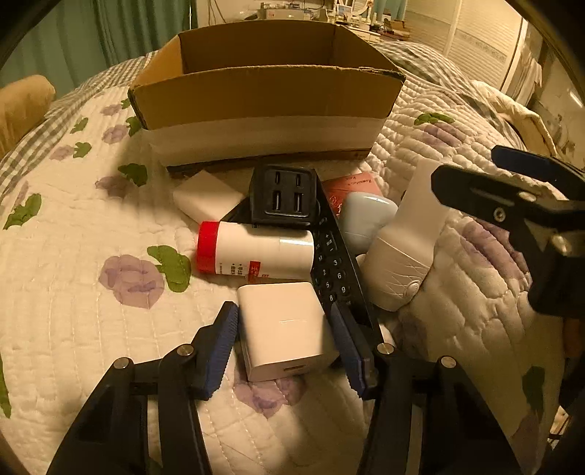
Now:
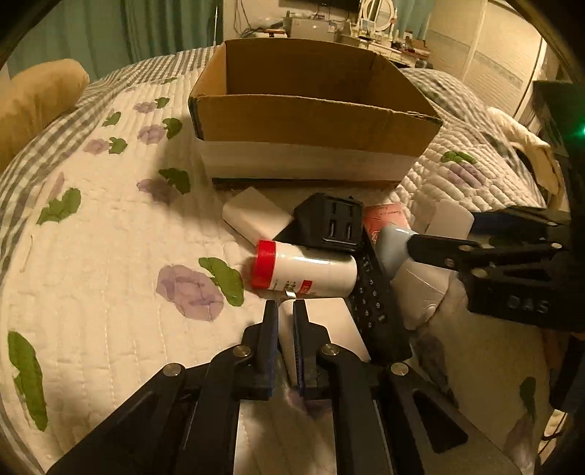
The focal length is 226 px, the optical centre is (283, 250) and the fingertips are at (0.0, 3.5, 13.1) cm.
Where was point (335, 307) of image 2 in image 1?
[299, 293]
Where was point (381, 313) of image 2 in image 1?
[348, 297]
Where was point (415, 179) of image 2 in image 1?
[387, 145]
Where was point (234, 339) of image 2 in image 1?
[171, 327]
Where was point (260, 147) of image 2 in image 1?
[206, 127]
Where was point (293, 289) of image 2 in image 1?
[241, 273]
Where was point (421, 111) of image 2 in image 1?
[377, 67]
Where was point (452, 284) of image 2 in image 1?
[437, 256]
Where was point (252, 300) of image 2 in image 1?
[199, 286]
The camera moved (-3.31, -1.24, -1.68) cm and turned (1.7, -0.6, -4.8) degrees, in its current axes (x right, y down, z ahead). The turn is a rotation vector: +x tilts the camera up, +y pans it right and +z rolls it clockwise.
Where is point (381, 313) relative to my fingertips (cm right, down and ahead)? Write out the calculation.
Same point in image 1: (348, 297)
Lens distortion: too large to triangulate
Estimated depth ≈ 13.6 cm
Right of the camera ≈ 6.5 cm
Down from the camera ≈ 4.2 cm
From the fingertips = (right, down, depth) - fingertips = (6.5, 4.2, 13.6) - (0.0, 3.5, 13.1) = (6.5, 0.7, 0.5) cm
Between the fingers? no
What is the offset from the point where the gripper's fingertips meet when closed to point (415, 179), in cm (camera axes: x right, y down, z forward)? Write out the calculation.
Same point in image 1: (387, 145)
Lens distortion: too large to triangulate
Estimated depth ≈ 23.9 cm
Right of the camera ≈ 16.6 cm
Down from the camera ≈ -9.0 cm
From the fingertips = (right, down, depth) - fingertips = (16.6, -9.0, 23.9) - (0.0, 3.5, 13.1) = (16.6, -12.5, 10.8) cm
Between the fingers? no
